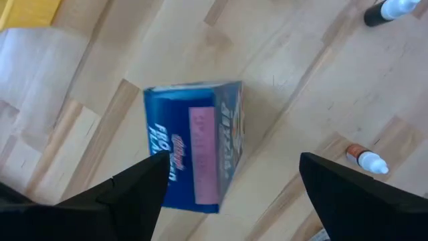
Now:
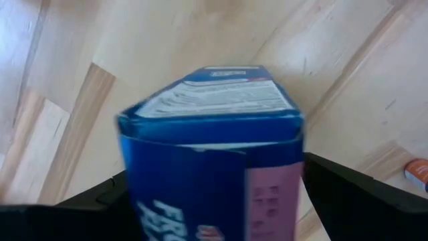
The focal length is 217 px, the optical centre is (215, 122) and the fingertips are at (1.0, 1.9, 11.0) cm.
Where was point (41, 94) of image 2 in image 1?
[80, 103]
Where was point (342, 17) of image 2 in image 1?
[295, 49]
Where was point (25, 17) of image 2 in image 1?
[77, 46]
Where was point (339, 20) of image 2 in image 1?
[293, 51]
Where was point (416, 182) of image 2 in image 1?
[353, 158]
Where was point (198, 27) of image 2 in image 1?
[200, 55]
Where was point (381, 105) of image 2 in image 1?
[325, 107]
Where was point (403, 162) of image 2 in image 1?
[345, 146]
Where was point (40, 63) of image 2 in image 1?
[83, 79]
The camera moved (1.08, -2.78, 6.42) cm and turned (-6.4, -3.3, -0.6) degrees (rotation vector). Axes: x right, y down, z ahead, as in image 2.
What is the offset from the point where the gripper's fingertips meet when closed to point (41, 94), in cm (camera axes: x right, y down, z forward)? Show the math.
Match in image 1: (80, 103)
Lens distortion: small
With the camera's turn undone = (80, 103) rotated by (6.4, 3.3, 0.6) degrees = (95, 78)
Disparity in x = 95 − 41 = 54 px
Pixels from centre = 95 − 215 = -120 px
Depth = (focal length × move right − pixels from centre × move ahead) / disparity = (217 × 1.08 − (-120) × 6.42) / 54 = (234.36 − (-770.4)) / 54 = 1004.76 / 54 = 18.6 cm
Right of the camera ≈ -15.2 cm
Down from the camera ≈ -2.4 cm
From the fingertips = (right, down, depth) − fingertips = (-15.2, -2.4, 18.6) − (1.0, 1.9, 11.0) = (-16.2, -4.3, 7.6) cm
Between the fingers? no
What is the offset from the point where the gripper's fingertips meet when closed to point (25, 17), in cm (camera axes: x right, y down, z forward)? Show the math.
Match in image 1: (77, 46)
Lens distortion: small
With the camera's turn undone = (77, 46) rotated by (6.4, 3.3, 0.6) degrees = (89, 19)
Disparity in x = 89 − 25 = 64 px
Pixels from centre = 89 − 215 = -126 px
Depth = (focal length × move right − pixels from centre × move ahead) / disparity = (217 × 1.08 − (-126) × 6.42) / 64 = (234.36 − (-808.92)) / 64 = 1043.28 / 64 = 16.3 cm
Right of the camera ≈ -14.4 cm
Down from the camera ≈ -8.0 cm
From the fingertips = (right, down, depth) − fingertips = (-14.4, -8.0, 16.3) − (1.0, 1.9, 11.0) = (-15.4, -9.9, 5.3) cm
Between the fingers? no
